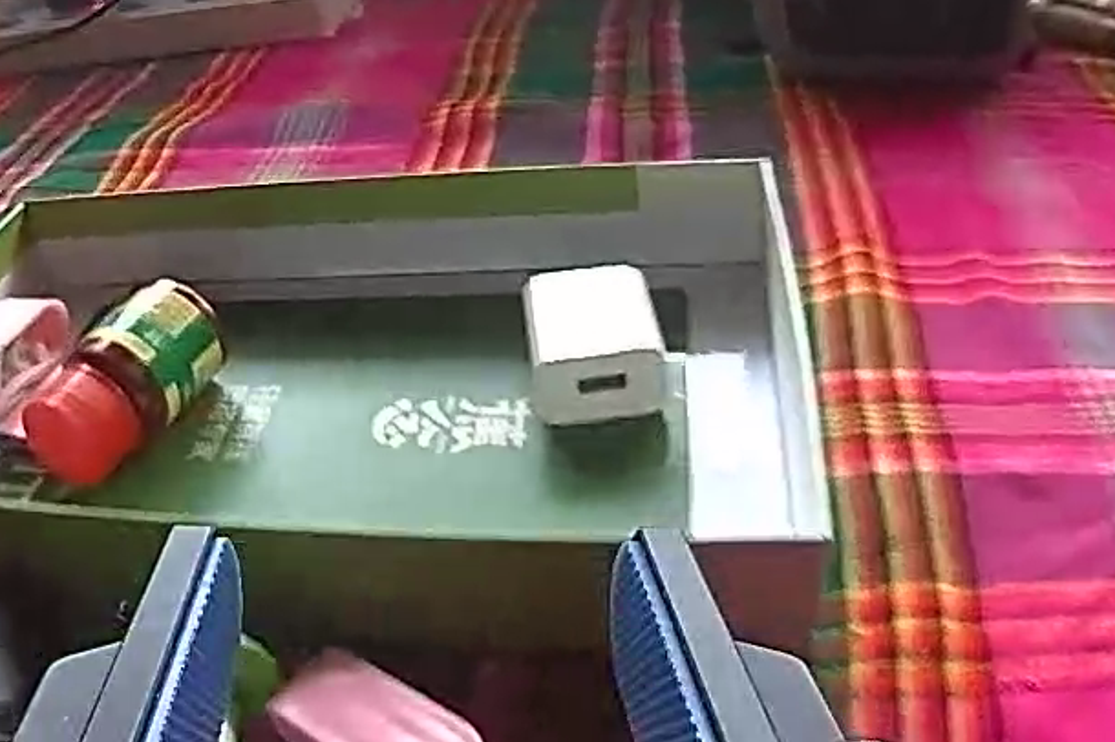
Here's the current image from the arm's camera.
In image terms, which way, left or right, should the gripper shift to go from the bottle at column 143, row 357 over to the white charger?
Answer: right
If a line-scan sensor read this frame column by column starting from the left edge, which would it capture first, the bottle at column 143, row 357 or the white charger?
Answer: the bottle
